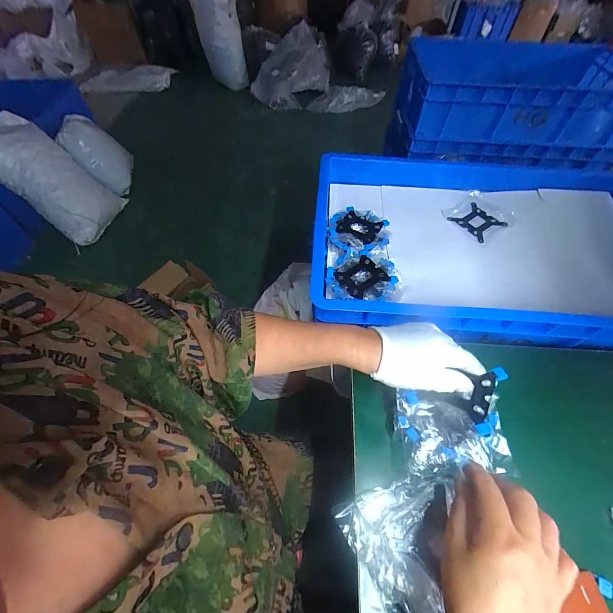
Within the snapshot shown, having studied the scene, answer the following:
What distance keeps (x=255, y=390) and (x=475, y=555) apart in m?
0.972

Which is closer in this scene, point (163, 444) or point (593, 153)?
point (163, 444)

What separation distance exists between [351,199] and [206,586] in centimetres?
67.4

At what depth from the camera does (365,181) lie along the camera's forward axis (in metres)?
0.666

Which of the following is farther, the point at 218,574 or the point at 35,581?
the point at 218,574

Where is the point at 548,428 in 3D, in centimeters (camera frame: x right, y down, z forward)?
(31.5, 15.9, 38.5)

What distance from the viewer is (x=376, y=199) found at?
2.237 ft

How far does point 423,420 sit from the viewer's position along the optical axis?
1.187 ft

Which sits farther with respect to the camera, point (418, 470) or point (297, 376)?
point (297, 376)

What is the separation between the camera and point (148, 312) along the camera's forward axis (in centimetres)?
30.3

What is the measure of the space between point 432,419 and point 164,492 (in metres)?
0.295

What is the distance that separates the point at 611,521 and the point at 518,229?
1.603 ft

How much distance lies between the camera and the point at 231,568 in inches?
9.84

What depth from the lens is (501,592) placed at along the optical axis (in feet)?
0.717

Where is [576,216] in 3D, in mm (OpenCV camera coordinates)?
(563, -188, 617)

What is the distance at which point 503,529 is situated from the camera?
0.786 feet

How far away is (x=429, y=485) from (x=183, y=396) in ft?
0.964

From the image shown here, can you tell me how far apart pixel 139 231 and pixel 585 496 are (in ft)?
6.803

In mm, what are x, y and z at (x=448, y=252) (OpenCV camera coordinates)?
(282, -106, 586)

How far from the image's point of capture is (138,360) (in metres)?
0.255

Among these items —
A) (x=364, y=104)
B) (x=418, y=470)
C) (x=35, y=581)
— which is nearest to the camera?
(x=35, y=581)

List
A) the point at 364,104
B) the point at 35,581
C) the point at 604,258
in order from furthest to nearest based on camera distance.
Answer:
1. the point at 364,104
2. the point at 604,258
3. the point at 35,581

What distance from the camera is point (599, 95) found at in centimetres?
77.2
